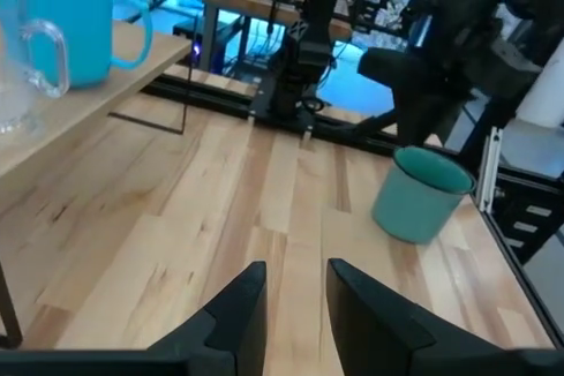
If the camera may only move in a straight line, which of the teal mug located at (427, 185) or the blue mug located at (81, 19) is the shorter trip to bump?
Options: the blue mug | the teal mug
the blue mug

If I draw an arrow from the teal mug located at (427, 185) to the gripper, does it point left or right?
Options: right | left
left

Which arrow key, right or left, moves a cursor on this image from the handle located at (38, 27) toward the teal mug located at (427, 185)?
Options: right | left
right

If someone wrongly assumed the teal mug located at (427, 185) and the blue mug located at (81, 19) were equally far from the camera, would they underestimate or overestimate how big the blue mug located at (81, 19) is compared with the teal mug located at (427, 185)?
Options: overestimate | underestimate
overestimate

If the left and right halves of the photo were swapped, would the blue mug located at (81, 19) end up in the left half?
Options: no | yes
no

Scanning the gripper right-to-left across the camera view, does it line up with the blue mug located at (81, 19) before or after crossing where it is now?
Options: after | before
after

